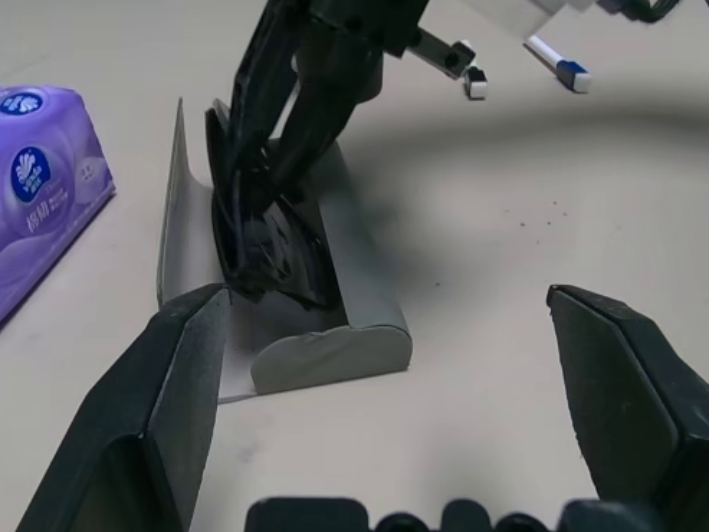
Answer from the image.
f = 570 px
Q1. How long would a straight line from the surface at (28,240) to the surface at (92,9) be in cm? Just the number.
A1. 52.2

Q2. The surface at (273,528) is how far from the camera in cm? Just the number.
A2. 5.9

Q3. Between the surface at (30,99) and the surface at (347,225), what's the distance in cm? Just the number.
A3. 16.8

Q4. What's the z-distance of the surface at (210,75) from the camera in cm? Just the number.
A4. 46.4

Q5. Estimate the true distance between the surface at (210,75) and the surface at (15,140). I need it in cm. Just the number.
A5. 24.4

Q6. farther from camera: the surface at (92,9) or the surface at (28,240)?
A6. surface at (92,9)

